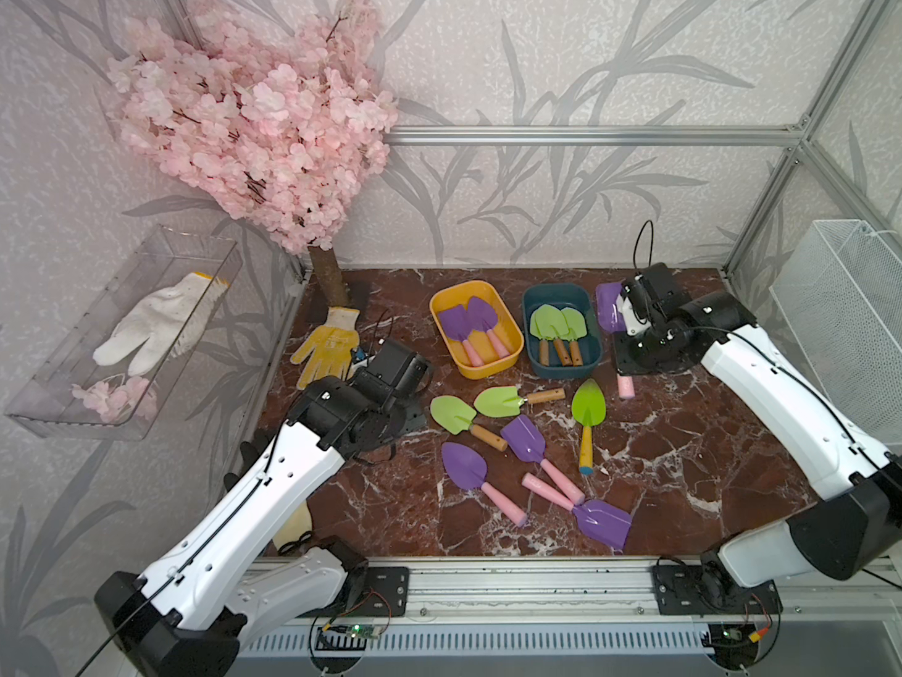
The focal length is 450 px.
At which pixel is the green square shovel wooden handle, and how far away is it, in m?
(539, 325), 1.095 m
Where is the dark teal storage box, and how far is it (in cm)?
(563, 296), 115.6 cm
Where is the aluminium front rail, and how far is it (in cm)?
(873, 592), 75.4 cm
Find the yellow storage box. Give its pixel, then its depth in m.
(475, 330), 1.092 m
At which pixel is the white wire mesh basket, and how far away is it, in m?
(901, 374), 0.617 m
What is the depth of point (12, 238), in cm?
54.0
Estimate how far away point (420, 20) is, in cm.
81.9
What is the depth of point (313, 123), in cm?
73.3
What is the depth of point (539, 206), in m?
1.131
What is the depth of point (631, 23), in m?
0.824
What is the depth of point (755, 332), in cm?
51.6
